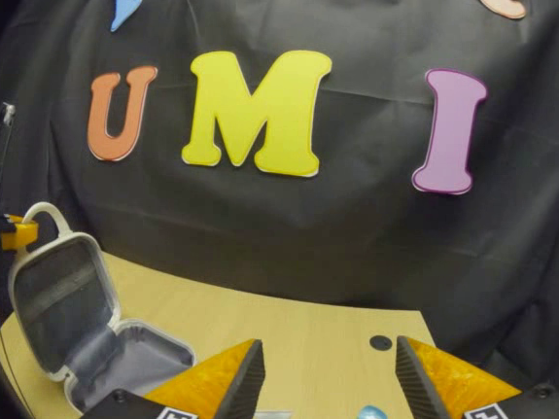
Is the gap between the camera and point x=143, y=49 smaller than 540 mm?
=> no
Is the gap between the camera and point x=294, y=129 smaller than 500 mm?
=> no
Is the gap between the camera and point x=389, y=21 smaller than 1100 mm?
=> yes
